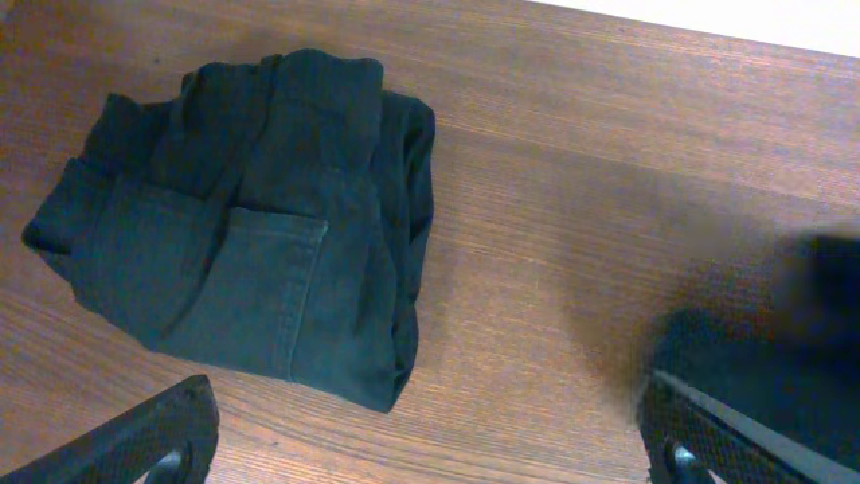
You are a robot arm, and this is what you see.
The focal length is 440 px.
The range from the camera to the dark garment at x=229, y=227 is 254 mm.
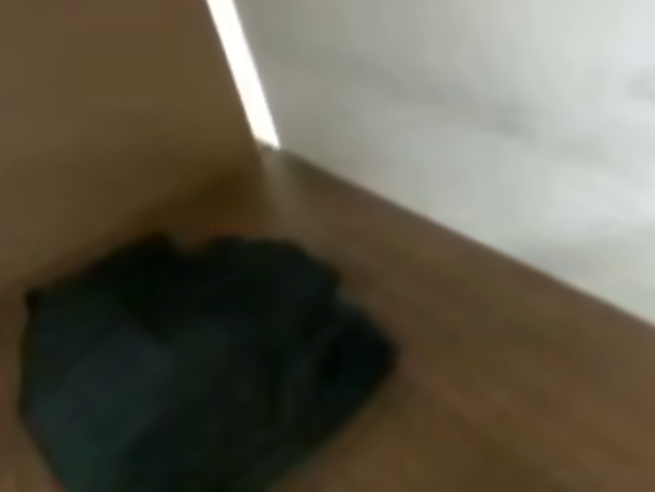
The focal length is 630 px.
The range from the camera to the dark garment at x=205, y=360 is 383 mm.
